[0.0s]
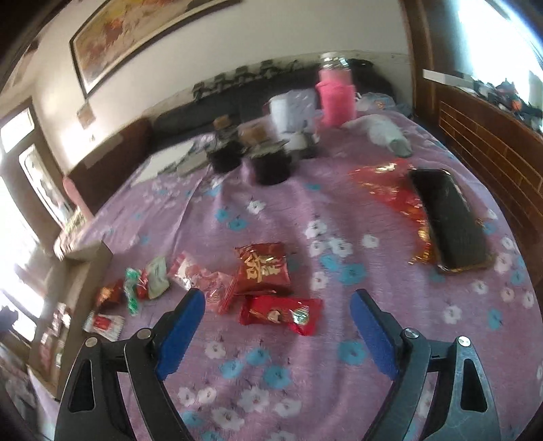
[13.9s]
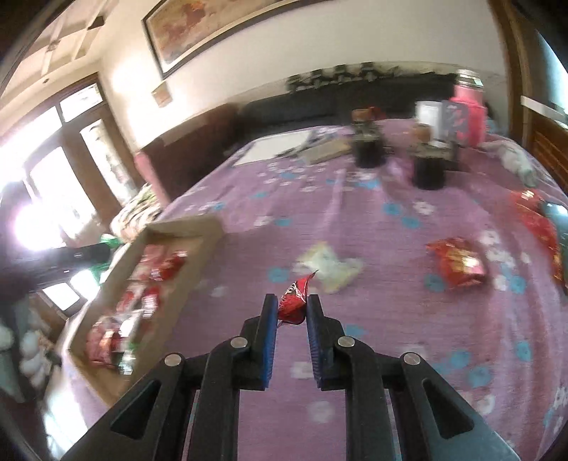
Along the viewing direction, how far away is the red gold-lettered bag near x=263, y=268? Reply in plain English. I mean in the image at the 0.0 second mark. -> The camera is separated from the red gold-lettered bag near x=263, y=268 by 192 millimetres.
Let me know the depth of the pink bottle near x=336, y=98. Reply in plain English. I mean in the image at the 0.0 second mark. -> Relative to the camera, the pink bottle near x=336, y=98 sits at a depth of 365 millimetres.
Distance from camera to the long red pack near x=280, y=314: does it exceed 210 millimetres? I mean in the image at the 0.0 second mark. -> No.
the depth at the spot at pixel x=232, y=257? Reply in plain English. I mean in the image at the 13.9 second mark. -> Along the camera's viewing axis, the spot at pixel x=232, y=257 is 283 millimetres out.
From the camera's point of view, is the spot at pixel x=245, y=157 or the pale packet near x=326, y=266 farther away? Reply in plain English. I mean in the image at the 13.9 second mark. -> Seen from the camera, of the pale packet near x=326, y=266 and the spot at pixel x=245, y=157 the further one is the spot at pixel x=245, y=157.
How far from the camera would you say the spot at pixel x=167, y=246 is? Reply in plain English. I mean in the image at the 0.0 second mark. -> From where the picture was taken, the spot at pixel x=167, y=246 is about 274 millimetres away.
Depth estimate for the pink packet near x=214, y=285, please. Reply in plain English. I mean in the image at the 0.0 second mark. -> The distance between the lens and the pink packet near x=214, y=285 is 200 millimetres.
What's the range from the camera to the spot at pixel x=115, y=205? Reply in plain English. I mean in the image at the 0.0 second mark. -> The photo places the spot at pixel x=115, y=205 at a depth of 454 millimetres.
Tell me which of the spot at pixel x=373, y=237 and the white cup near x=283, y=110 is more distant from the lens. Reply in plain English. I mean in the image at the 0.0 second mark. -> Between the spot at pixel x=373, y=237 and the white cup near x=283, y=110, the more distant from the lens is the white cup near x=283, y=110.
